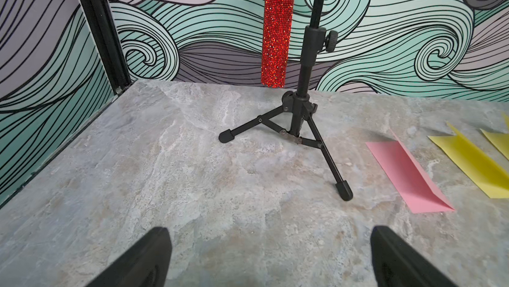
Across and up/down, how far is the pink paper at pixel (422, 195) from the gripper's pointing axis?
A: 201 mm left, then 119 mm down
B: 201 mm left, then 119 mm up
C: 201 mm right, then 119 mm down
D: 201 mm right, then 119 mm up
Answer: C
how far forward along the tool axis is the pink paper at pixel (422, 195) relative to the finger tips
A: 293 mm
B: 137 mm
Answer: B
